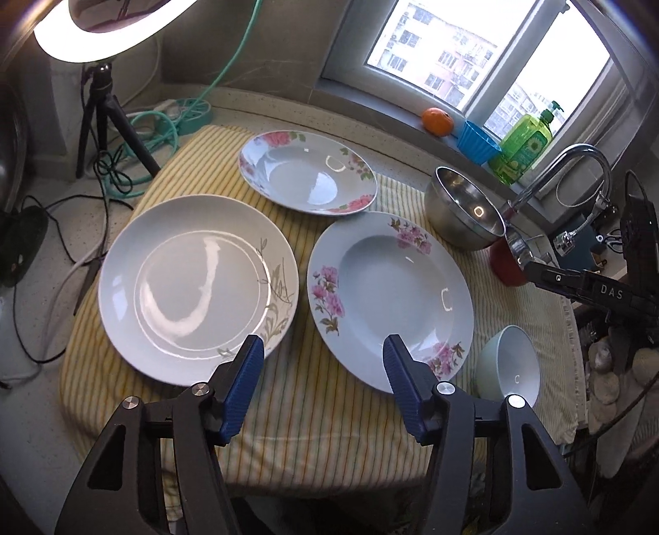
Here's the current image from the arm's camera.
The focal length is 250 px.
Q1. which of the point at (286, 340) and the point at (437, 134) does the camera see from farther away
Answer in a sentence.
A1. Of the point at (286, 340) and the point at (437, 134), the one farther from the camera is the point at (437, 134).

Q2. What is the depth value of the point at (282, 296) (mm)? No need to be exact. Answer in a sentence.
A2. The point at (282, 296) sits 218 millimeters from the camera.

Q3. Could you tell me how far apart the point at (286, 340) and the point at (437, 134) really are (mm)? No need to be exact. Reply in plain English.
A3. Straight-line distance, the point at (286, 340) to the point at (437, 134): 522 millimeters.

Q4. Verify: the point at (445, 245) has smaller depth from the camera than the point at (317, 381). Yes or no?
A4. No

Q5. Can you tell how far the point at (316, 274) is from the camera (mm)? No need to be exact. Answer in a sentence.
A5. The distance between the lens and the point at (316, 274) is 226 millimeters.

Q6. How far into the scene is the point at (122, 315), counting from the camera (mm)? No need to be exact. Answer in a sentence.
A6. From the lens, the point at (122, 315) is about 160 millimeters away.

